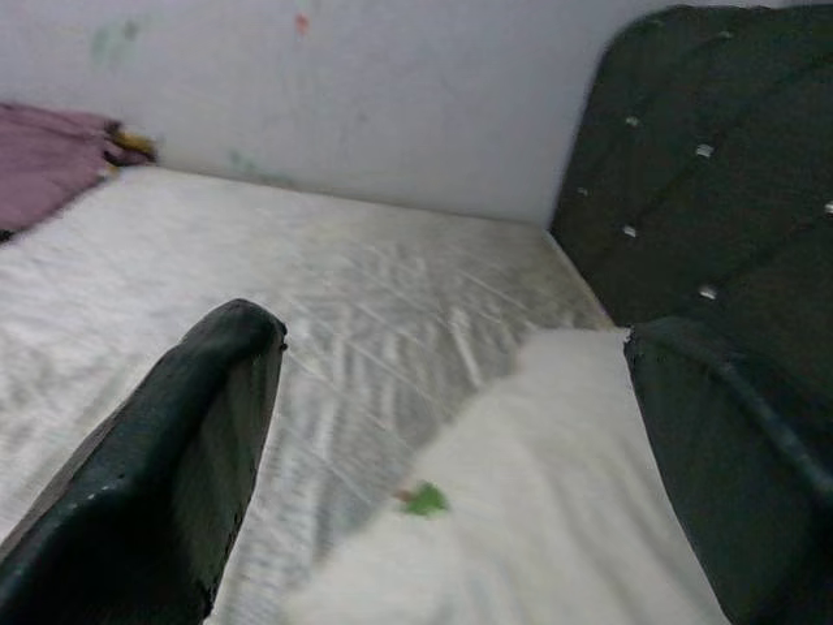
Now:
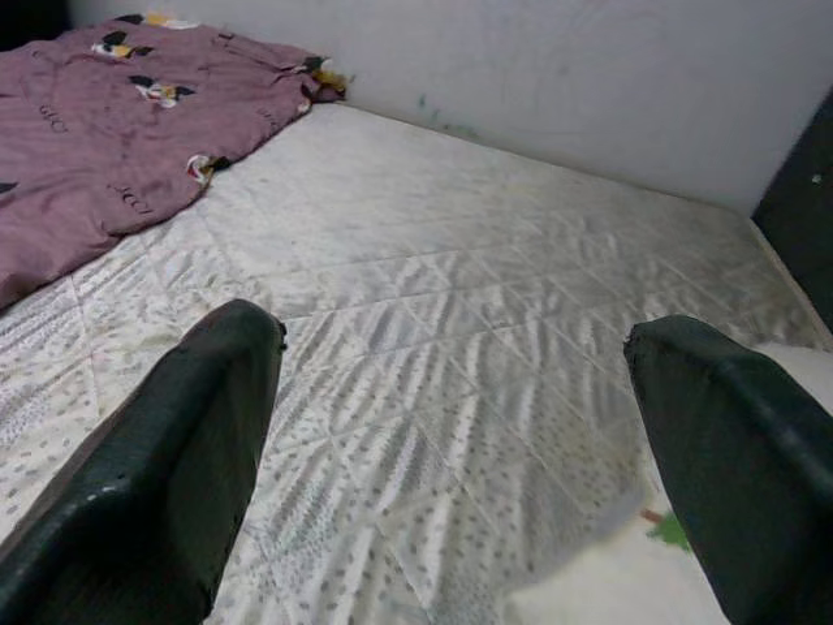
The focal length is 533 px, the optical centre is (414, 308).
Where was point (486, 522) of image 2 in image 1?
[276, 542]
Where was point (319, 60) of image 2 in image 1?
[120, 125]
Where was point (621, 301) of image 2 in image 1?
[427, 316]
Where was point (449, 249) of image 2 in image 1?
[258, 291]
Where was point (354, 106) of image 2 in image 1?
[165, 166]
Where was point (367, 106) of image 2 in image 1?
[180, 165]
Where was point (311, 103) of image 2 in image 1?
[116, 167]
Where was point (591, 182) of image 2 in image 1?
[405, 215]
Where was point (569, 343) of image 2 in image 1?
[374, 360]
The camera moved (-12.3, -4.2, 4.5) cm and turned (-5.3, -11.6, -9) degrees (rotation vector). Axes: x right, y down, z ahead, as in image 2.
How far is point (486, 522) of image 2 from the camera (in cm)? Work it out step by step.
Match in image 1: (276, 542)
Lens distortion: small
Without the rotation = (276, 542) rotated by (5.3, 11.6, 9) degrees = (361, 464)
Disparity in x = 361 - 486 = -125 px
Pixels from centre = 361 - 414 = -53 px
Depth = (focal length · move right - pixels from centre · move ahead) / disparity = (533 · (-12.3) - (-53) · 4.5) / (-125) = (-6555.9 - (-238.5)) / (-125) = -6317.4 / (-125) = 50.5 cm
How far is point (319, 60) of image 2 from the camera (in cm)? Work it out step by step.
Match in image 1: (120, 125)
Lens distortion: small
Without the rotation = (120, 125) rotated by (5.3, 11.6, 9) degrees = (273, 51)
Disparity in x = 273 - 319 = -46 px
Pixels from centre = 273 - 414 = -141 px
Depth = (focal length · move right - pixels from centre · move ahead) / disparity = (533 · (-12.3) - (-141) · 4.5) / (-46) = (-6555.9 - (-634.5)) / (-46) = -5921.4 / (-46) = 128.7 cm
